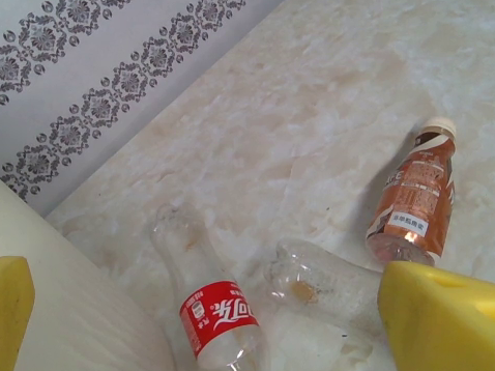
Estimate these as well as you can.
Using pixel coordinates with the origin at the top-left corner, does the brown-label bottle at (416, 195) have a larger x value than the red-label bottle at (214, 315)? Return JSON.
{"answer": "yes"}
To push the brown-label bottle at (416, 195) closer to the red-label bottle at (214, 315), which way in the camera image should the gripper shove it, right or left? Return JSON.
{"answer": "left"}
Which is nearer to bumping into the bottom border of the picture: the brown-label bottle at (416, 195) or the red-label bottle at (214, 315)? Return JSON.
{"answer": "the red-label bottle"}
